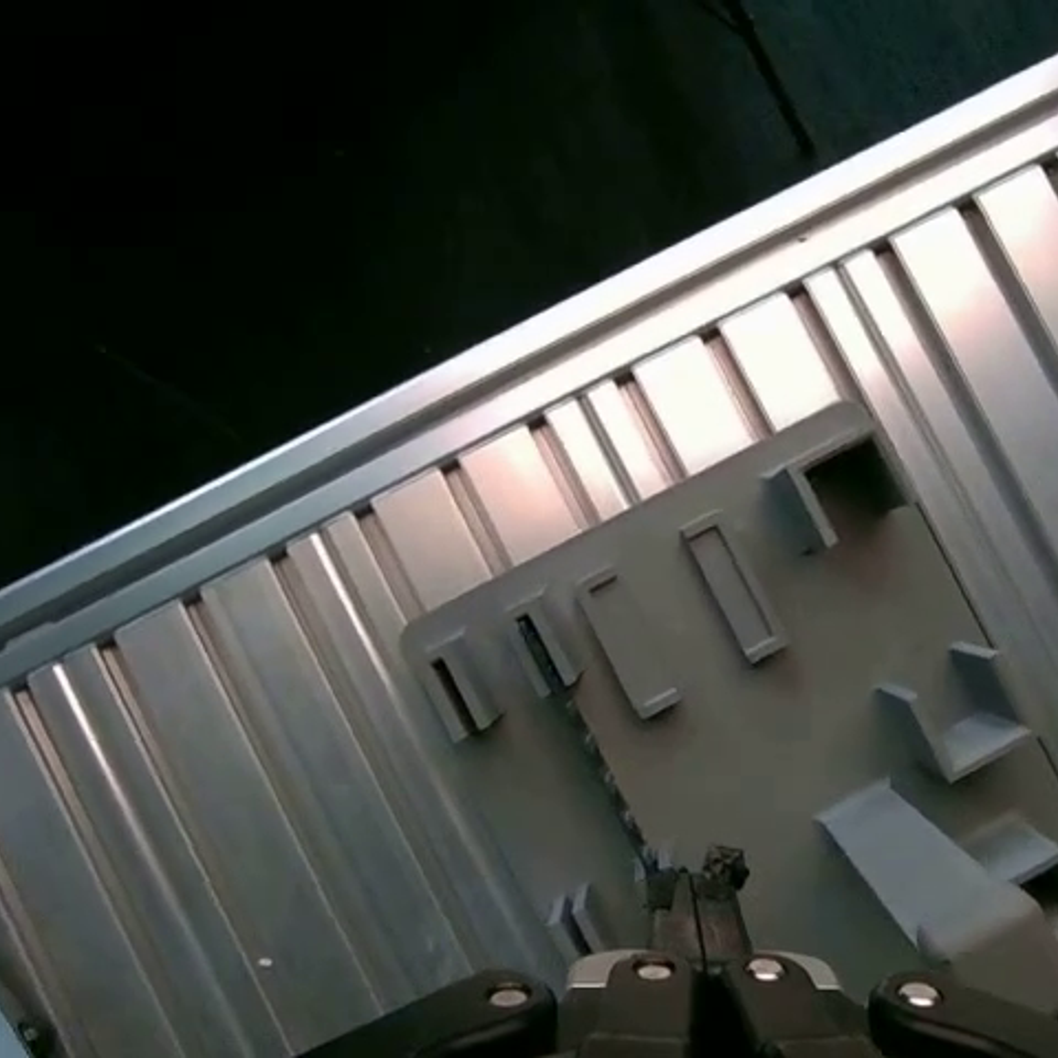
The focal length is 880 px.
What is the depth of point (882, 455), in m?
0.31
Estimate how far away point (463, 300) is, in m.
1.19
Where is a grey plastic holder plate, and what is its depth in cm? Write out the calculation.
Location: (719, 629)
Endpoints: (552, 914), (1007, 681)
Size in the image = sqrt((1007 - 552)^2 + (914 - 681)^2) = 511 px
Actual size: about 19.0 cm
Depth = focal length * actual size / size in the image = 880 * 19.0 / 511 = 32.7 cm
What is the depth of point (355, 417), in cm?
35.7
